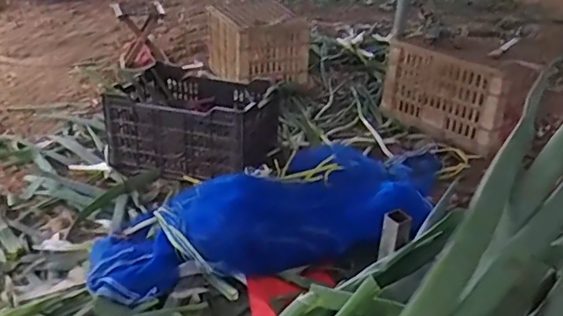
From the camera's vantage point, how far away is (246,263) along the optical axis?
1.252 m

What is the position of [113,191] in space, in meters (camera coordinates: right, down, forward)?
(-0.472, 0.094, 1.576)

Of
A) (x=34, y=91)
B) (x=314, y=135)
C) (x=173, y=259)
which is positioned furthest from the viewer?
(x=34, y=91)

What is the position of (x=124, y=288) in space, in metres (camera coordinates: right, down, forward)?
(-0.317, 0.263, 1.133)

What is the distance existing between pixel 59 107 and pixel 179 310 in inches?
52.95

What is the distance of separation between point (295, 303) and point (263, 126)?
1.154m

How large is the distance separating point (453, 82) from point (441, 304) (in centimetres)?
161.8

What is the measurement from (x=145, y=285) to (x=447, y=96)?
129.0 cm

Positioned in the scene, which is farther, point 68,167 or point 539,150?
point 68,167

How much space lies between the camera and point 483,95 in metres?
1.896

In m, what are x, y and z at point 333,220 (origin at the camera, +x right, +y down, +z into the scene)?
(0.137, 0.163, 1.463)

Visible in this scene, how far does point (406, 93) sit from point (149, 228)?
1.131 m

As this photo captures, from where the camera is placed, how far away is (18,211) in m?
1.492

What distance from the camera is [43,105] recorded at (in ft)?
7.261

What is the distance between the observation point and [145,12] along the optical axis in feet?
8.525

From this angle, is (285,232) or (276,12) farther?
(276,12)

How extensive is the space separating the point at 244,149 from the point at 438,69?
802 millimetres

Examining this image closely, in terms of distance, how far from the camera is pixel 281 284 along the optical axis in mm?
1247

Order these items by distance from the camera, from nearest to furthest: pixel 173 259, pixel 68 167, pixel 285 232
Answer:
pixel 173 259, pixel 285 232, pixel 68 167

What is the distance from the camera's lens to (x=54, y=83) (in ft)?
7.879

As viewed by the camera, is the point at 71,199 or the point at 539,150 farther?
the point at 71,199

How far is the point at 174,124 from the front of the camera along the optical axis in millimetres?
1628

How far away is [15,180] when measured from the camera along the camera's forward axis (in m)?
1.626
